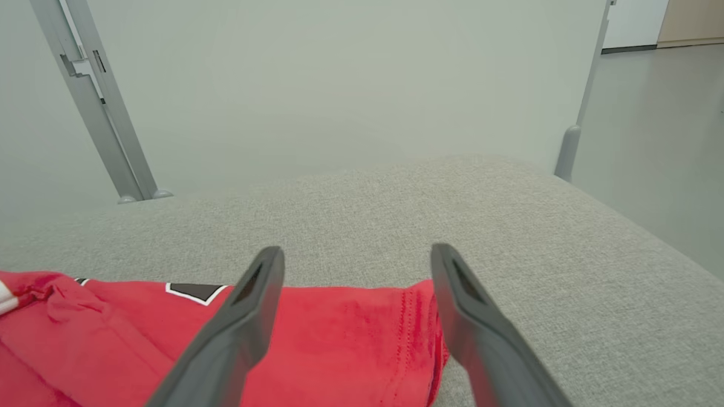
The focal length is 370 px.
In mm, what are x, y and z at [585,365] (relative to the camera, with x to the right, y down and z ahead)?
(125, 91, 204)

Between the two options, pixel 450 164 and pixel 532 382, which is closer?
pixel 532 382

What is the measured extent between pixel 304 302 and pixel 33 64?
2.212ft

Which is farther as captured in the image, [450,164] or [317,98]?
[317,98]

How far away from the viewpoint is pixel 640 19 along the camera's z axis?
9.561ft

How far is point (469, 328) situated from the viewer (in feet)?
0.258

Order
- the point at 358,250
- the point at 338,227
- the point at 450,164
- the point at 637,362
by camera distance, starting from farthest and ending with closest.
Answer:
the point at 450,164 > the point at 338,227 > the point at 358,250 > the point at 637,362

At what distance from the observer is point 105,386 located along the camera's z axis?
161 millimetres

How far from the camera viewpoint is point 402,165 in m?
0.471

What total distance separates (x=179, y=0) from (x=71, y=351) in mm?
592

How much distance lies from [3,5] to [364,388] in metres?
0.763

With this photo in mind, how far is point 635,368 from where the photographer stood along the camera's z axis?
0.662 ft

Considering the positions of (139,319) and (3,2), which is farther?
(3,2)

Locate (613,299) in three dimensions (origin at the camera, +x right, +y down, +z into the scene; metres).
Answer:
(0.169, 0.065, 0.248)

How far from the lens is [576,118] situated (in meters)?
0.898

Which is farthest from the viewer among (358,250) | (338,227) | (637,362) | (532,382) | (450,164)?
(450,164)

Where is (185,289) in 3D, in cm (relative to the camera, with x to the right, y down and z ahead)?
(-11.8, 5.8, 23.5)

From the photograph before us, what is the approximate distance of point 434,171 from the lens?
44.2cm

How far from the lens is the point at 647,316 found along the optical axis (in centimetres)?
23.6

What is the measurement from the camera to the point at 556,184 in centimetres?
41.2

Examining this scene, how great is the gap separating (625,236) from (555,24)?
2.061 feet

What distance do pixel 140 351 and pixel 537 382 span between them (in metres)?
0.193

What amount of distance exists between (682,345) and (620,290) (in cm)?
4.8
